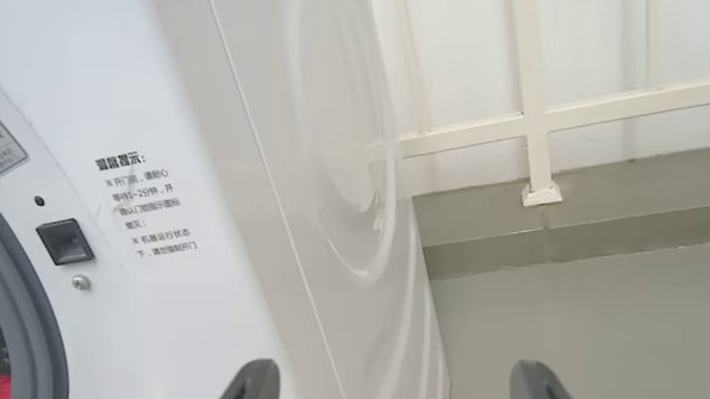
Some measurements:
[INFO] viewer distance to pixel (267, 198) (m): 0.273
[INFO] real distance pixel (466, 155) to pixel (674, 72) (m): 0.351
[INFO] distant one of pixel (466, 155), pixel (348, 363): pixel (466, 155)
